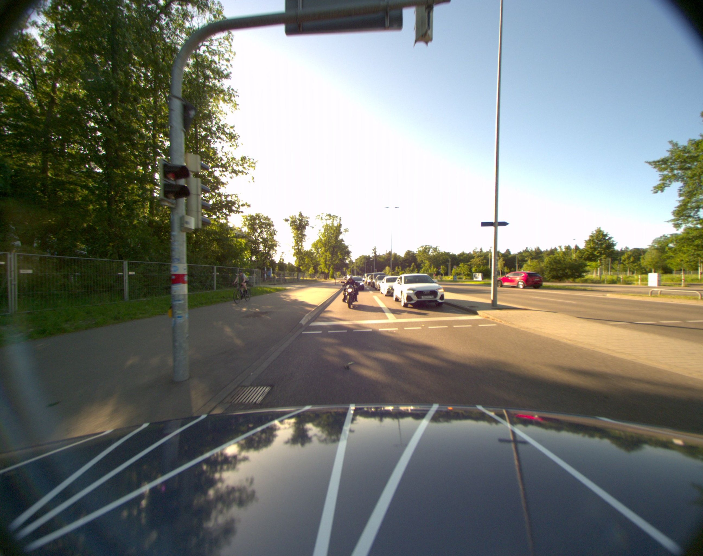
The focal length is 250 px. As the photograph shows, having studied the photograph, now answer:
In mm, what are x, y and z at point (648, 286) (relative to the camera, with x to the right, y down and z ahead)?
(26376, 497, 22031)

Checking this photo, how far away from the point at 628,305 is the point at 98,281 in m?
23.2

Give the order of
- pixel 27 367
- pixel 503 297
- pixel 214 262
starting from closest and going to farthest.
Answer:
pixel 27 367, pixel 503 297, pixel 214 262

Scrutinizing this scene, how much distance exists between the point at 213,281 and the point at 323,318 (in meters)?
13.9

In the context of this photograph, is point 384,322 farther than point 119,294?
No

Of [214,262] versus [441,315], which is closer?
[441,315]

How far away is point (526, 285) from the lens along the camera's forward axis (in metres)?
22.5

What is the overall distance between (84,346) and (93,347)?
26cm

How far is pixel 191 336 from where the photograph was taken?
6573mm

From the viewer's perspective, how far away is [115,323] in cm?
746

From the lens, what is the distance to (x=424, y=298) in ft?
34.5

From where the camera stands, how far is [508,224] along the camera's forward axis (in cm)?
985

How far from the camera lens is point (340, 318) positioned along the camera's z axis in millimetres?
9772

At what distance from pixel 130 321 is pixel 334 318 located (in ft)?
21.8

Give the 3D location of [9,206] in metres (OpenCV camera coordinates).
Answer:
(-13.19, -2.85, 9.47)

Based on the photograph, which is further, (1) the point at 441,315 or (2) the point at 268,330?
(1) the point at 441,315

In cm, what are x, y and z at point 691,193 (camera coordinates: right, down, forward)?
(3247, -835, 2367)

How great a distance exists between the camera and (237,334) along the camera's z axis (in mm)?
6899

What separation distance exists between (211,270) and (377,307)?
14827 millimetres

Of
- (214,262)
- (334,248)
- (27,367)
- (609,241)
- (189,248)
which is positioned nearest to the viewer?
(27,367)

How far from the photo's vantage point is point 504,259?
74.7m

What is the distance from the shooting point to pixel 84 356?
15.8 ft

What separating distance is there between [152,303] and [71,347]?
6442 mm
